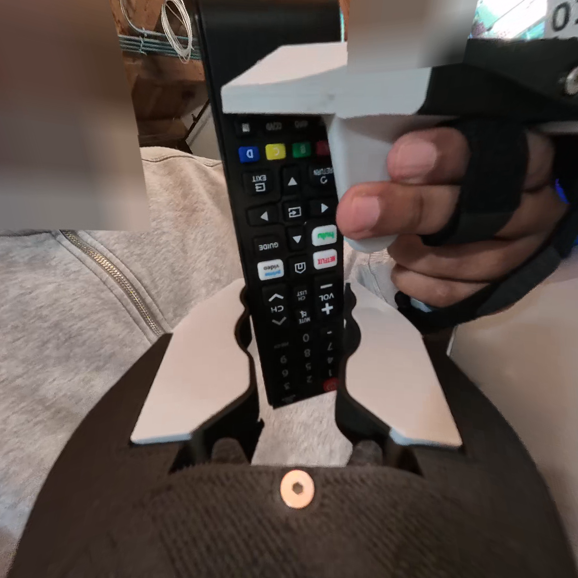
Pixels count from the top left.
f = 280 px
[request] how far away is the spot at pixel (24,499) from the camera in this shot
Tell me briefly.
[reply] The depth of the spot at pixel (24,499) is 165 millimetres.
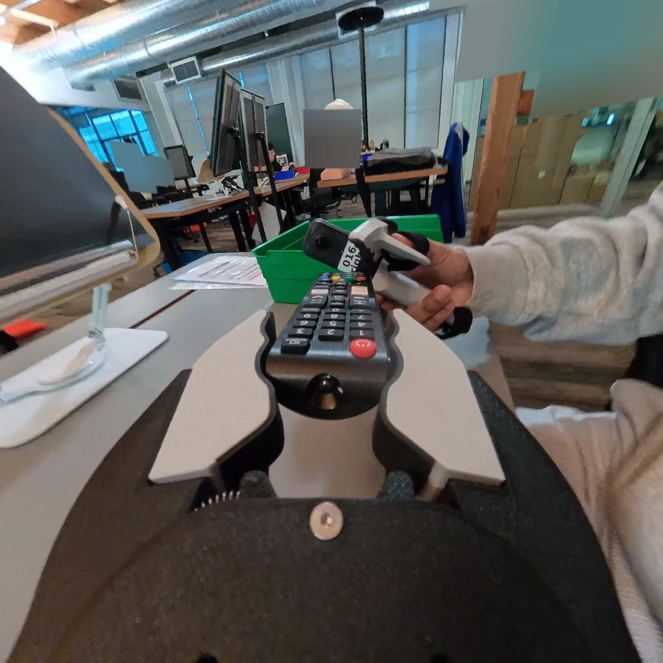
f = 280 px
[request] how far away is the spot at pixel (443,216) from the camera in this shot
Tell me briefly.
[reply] The depth of the spot at pixel (443,216) is 1918 millimetres.
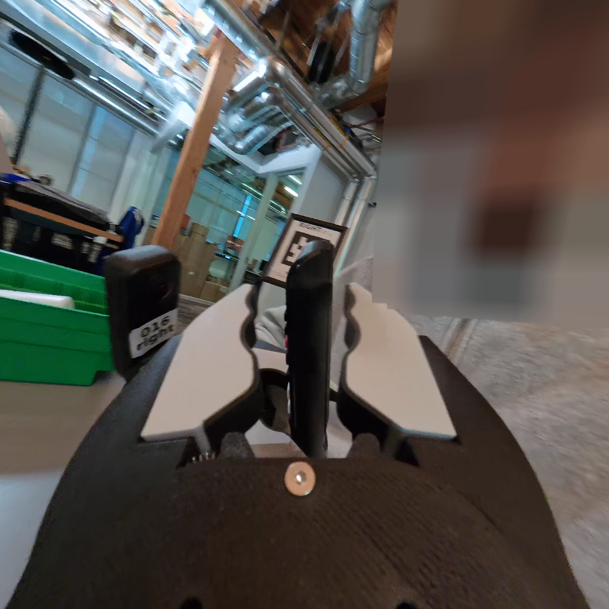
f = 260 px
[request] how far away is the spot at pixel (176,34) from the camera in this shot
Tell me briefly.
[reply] The depth of the spot at pixel (176,34) is 2914 millimetres.
